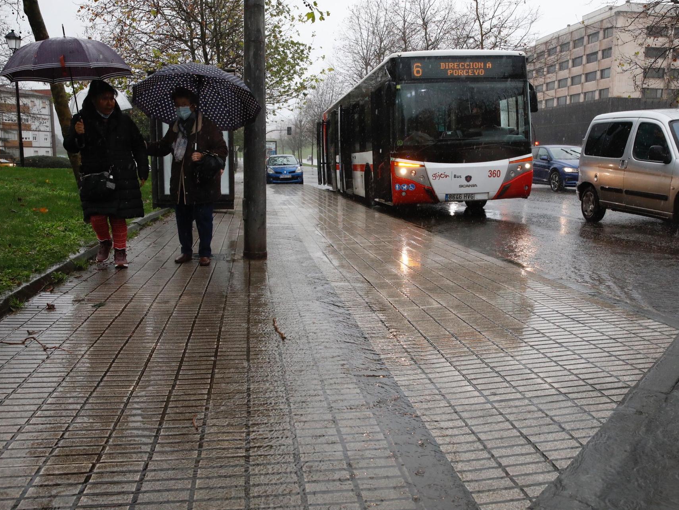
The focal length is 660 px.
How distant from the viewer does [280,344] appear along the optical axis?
4.52m

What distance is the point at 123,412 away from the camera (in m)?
3.37

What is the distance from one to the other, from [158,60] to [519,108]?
1151 cm

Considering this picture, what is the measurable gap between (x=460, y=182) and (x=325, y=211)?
356 centimetres

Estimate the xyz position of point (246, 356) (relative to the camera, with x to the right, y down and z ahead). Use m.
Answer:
(-0.60, 0.65, 4.25)

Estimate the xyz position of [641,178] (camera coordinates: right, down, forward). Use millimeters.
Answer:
(5022, -1277, 10833)

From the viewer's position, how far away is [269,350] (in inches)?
172

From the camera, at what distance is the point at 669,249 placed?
921cm

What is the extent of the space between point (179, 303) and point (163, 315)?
1.40 feet

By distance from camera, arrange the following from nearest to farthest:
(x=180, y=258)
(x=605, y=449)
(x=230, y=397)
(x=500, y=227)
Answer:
(x=605, y=449), (x=230, y=397), (x=180, y=258), (x=500, y=227)

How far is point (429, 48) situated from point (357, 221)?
27.9m

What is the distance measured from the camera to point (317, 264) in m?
7.71

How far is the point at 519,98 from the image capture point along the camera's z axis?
1341 cm

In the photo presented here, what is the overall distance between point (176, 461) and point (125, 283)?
3930mm

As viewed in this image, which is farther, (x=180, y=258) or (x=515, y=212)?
(x=515, y=212)

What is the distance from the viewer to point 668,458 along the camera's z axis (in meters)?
2.91

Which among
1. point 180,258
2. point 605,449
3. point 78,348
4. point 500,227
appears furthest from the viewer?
point 500,227

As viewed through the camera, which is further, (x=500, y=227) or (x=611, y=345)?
(x=500, y=227)

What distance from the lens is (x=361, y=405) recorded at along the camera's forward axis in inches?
137

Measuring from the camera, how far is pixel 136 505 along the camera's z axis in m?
2.49

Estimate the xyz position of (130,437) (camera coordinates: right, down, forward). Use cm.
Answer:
(-96, 84, 307)

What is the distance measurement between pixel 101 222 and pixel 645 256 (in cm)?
681

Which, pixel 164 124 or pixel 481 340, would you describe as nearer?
pixel 481 340
